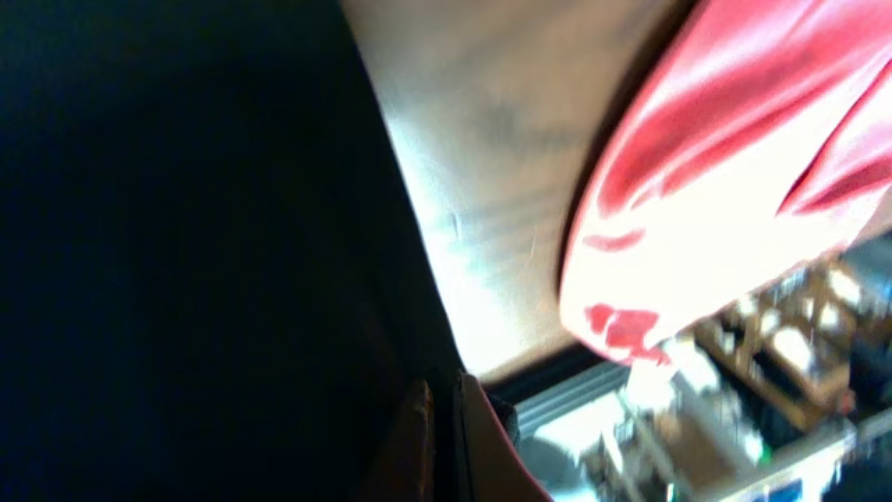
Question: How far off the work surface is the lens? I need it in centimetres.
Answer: 13.6 cm

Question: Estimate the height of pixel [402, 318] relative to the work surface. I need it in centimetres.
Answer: 2.5 cm

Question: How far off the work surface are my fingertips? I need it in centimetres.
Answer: 9.4 cm

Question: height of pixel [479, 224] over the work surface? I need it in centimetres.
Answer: 0.0 cm

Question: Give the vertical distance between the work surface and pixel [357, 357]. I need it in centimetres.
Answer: 2.9 cm

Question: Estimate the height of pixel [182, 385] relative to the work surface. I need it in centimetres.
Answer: 1.9 cm

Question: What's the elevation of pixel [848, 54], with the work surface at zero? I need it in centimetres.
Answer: 3.1 cm

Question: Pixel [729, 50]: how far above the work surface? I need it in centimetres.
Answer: 1.7 cm

